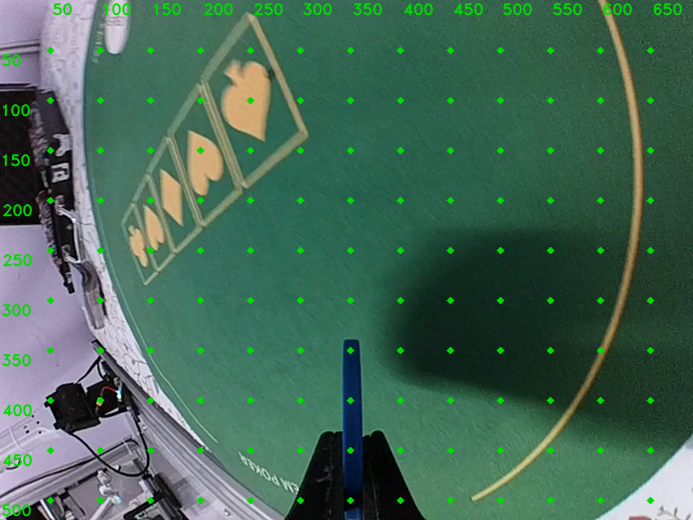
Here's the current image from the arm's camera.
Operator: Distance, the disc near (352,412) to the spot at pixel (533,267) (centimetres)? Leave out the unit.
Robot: 5.5
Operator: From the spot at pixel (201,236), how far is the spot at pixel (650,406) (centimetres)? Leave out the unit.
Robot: 19.4
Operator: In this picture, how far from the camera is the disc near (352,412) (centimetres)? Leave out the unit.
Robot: 8.0
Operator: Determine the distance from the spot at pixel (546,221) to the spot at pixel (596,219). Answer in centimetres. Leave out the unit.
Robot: 1.2
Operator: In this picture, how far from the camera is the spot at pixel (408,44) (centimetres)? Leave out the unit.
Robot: 8.4
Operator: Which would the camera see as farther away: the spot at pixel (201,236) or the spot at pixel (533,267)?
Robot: spot at pixel (201,236)
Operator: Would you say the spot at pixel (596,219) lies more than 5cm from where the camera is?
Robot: yes
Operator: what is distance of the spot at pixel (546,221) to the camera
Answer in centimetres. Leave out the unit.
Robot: 7.7
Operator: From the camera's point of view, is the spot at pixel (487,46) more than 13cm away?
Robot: no
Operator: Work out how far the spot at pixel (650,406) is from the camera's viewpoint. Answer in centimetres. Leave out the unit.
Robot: 6.7
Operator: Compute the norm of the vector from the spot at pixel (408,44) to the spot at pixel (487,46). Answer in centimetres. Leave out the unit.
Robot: 2.1
